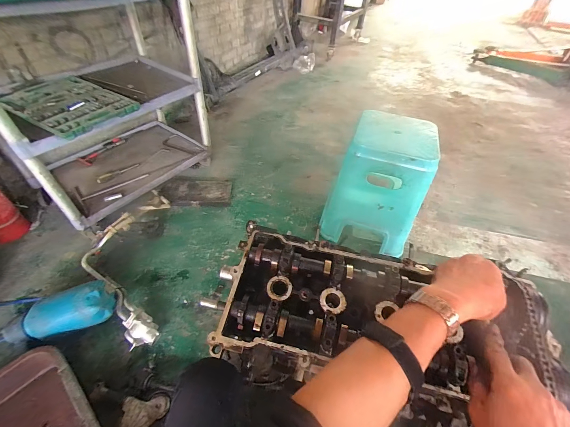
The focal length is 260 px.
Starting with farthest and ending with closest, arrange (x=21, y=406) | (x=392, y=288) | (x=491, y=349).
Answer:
(x=21, y=406), (x=392, y=288), (x=491, y=349)

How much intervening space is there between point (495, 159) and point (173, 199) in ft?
5.79

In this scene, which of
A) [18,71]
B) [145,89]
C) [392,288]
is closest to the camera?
[392,288]

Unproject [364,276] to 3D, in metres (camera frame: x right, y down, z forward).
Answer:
(0.129, 0.103, 0.427)

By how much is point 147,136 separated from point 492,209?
5.598 ft

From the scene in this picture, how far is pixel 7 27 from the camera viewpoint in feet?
2.90

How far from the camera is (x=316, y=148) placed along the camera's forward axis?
145.7 centimetres

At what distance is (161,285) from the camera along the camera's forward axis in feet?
3.17

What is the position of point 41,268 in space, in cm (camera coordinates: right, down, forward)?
(-93.1, 21.1, 100.6)

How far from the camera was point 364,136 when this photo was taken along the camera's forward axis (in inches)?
35.28

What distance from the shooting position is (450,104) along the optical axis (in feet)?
6.59

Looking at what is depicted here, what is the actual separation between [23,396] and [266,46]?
2558mm

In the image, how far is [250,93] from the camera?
6.245 feet

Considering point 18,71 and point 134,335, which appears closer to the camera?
point 134,335

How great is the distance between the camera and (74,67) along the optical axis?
1.12 m

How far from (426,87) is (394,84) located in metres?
0.25

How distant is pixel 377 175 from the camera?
888 mm

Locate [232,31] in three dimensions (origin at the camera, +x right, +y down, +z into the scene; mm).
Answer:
(-377, -1311, 1892)

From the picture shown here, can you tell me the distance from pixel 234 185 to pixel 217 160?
209 millimetres

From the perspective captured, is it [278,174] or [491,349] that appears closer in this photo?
[491,349]

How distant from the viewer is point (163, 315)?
0.88 m

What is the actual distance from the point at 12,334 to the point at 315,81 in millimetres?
2280
